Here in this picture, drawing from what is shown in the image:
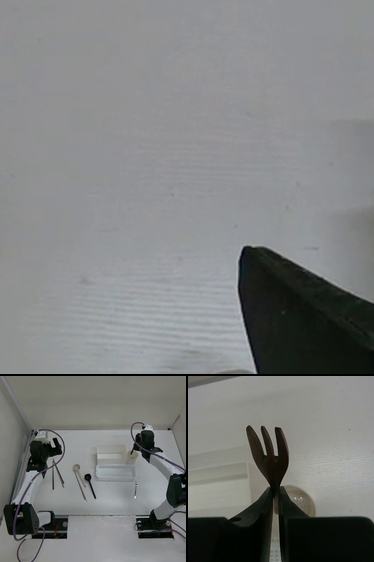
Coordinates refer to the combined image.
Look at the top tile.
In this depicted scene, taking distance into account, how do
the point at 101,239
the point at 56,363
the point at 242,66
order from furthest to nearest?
1. the point at 242,66
2. the point at 101,239
3. the point at 56,363

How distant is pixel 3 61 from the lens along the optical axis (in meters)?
0.40

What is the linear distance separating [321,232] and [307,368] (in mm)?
322

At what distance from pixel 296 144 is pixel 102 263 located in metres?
0.16

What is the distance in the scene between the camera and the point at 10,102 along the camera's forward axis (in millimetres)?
388

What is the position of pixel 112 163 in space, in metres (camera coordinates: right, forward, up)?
(-0.048, 0.396, 0.015)

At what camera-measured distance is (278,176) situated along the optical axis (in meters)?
0.43

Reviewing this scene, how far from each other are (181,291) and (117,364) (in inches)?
2.33

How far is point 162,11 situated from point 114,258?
0.19 metres

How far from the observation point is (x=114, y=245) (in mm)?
377

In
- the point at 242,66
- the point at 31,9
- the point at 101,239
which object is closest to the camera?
the point at 101,239

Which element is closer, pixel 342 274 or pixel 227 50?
pixel 342 274

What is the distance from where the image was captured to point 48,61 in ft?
1.34

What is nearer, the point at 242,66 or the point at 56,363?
the point at 56,363

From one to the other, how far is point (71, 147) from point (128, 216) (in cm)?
5.7

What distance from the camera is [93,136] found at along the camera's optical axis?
0.40m

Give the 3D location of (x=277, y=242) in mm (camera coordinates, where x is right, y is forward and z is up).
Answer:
(55, 414, -35)

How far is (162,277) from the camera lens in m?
0.38

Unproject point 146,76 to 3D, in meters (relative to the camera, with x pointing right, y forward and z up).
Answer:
(-0.029, 0.428, 0.075)

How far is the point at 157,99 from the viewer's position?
424 mm

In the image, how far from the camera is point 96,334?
354 mm

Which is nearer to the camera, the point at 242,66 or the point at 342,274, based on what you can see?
the point at 342,274

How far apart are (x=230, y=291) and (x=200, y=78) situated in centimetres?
14.8
